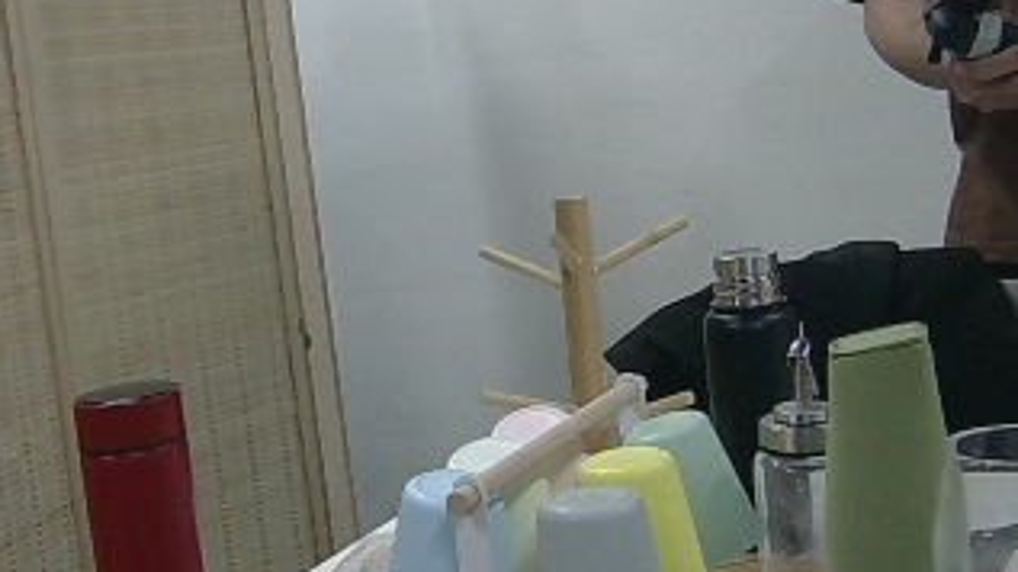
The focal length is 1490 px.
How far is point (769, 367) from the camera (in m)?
1.08
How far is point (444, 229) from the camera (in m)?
2.86
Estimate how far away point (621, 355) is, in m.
1.41
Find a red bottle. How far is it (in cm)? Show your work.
Location: (126, 425)
Edges: (91, 518), (193, 503)
Apparent size = √((193 - 91)² + (518 - 503)²) = 103 px
Actual size ≈ 5.8 cm
Depth = focal length · actual size / apparent size = 1490 · 5.8 / 103 = 83.9 cm
